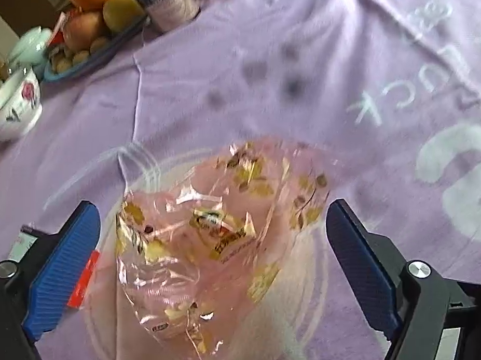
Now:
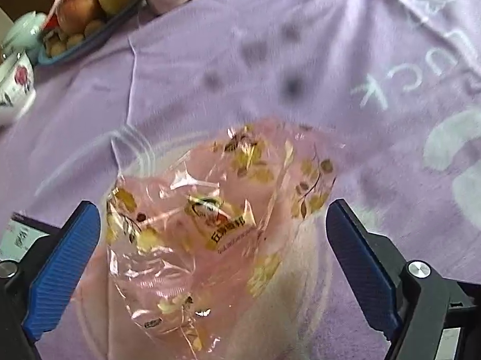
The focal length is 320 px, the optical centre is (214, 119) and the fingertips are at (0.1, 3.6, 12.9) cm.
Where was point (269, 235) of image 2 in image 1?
[268, 245]
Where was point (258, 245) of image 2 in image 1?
[257, 254]
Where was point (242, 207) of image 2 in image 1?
[243, 219]
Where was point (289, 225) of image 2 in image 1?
[287, 236]
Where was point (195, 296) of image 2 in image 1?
[200, 302]
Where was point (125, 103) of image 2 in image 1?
[131, 120]
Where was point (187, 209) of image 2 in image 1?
[192, 221]
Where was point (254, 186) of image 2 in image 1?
[255, 200]
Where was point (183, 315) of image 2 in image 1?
[189, 319]
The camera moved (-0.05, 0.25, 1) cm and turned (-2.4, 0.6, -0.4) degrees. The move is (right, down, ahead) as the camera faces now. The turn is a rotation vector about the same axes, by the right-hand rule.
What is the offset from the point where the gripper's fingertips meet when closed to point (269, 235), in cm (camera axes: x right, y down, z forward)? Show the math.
Match in image 1: (268, 245)
Lens distortion: small
With the camera's turn undone = (268, 245) rotated by (2.4, -0.6, 0.4) degrees = (263, 230)
Shift in x = 263 - 269 = -6 px, too small to triangulate
Depth by eye: about 12.9 cm
Right of the camera: about 2.3 cm
Down from the camera: about 5.0 cm
From the fingertips = (right, down, depth) - fingertips = (2.3, 5.0, 12.9) - (0.1, 3.6, 12.9) = (2.2, 1.4, 0.0) cm
Between the fingers? maybe
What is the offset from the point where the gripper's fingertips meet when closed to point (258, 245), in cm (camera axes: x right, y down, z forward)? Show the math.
Match in image 1: (257, 254)
Lens distortion: too large to triangulate
Depth by eye: about 12.8 cm
Right of the camera: about 1.8 cm
Down from the camera: about 5.4 cm
From the fingertips = (right, down, depth) - fingertips = (1.8, 5.4, 12.8) - (0.1, 3.6, 12.9) = (1.7, 1.8, -0.1) cm
Between the fingers? maybe
